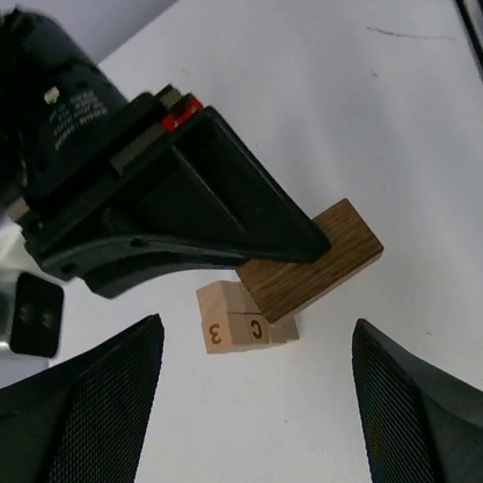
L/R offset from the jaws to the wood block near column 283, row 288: right by 0.010 m
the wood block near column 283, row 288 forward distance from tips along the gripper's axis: 0.041 m
